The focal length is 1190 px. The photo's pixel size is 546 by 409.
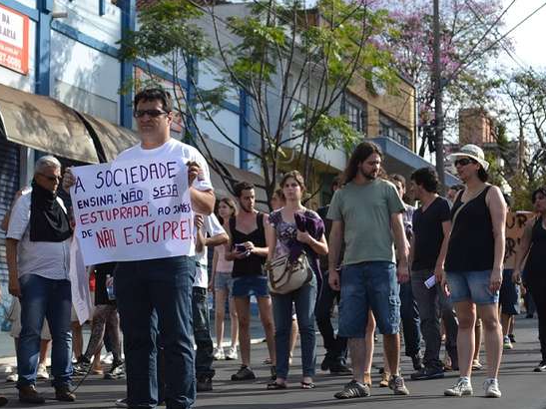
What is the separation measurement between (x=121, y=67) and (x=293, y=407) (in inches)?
666

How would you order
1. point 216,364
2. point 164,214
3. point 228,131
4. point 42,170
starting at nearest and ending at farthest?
point 164,214 → point 42,170 → point 216,364 → point 228,131

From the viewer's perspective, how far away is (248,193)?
1136 cm

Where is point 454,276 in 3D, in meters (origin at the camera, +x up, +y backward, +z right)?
(-0.55, -9.08, 1.39)

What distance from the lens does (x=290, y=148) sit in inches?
1274

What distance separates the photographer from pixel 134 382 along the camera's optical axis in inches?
260

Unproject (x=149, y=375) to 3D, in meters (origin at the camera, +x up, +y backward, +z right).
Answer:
(-0.95, -6.62, -0.69)

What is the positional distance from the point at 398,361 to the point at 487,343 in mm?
721

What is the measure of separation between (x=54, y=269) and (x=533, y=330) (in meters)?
13.7

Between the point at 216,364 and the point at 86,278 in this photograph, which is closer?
the point at 86,278

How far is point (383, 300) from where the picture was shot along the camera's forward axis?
890cm

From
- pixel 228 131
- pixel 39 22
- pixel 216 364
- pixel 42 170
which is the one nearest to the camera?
pixel 42 170

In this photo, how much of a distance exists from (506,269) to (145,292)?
28.7 feet

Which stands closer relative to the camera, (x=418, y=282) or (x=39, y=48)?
(x=418, y=282)

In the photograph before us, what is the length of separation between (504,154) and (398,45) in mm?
17146

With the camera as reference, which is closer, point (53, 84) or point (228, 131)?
point (53, 84)

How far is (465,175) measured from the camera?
9.06 m

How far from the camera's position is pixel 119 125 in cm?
2414

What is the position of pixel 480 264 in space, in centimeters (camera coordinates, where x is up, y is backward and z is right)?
(-45, -891, 156)

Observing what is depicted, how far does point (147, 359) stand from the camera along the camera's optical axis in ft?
21.8

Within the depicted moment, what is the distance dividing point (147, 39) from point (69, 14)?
6.68ft

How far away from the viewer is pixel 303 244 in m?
10.4

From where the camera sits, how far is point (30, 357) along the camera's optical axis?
891 cm
